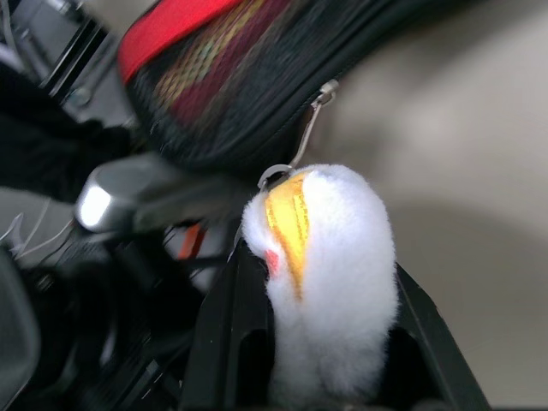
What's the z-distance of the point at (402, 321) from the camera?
0.062 m

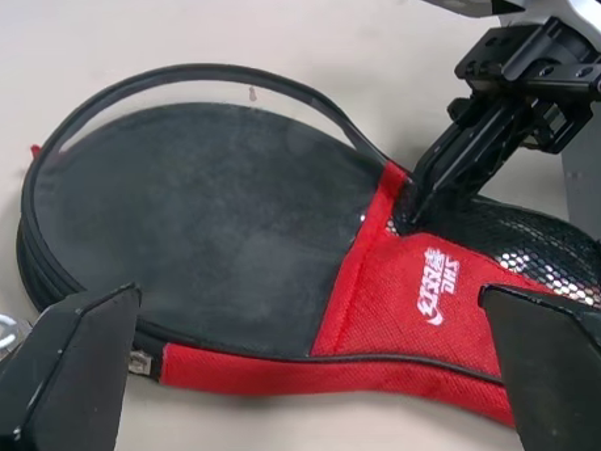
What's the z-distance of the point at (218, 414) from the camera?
0.186 m

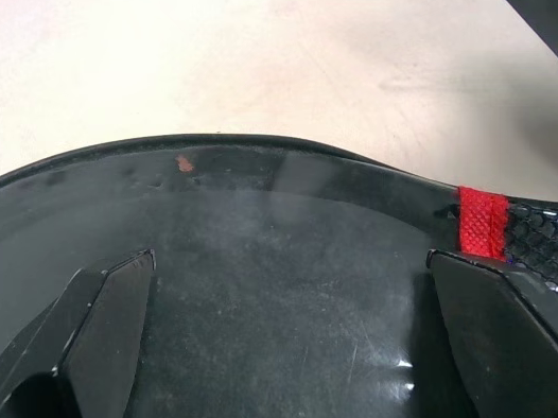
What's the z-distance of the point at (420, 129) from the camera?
0.176 m

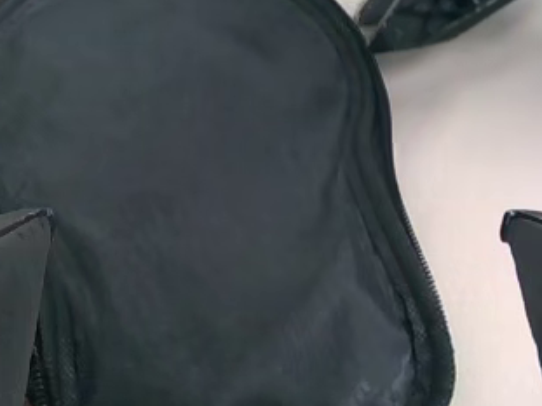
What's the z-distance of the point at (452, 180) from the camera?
0.250 m

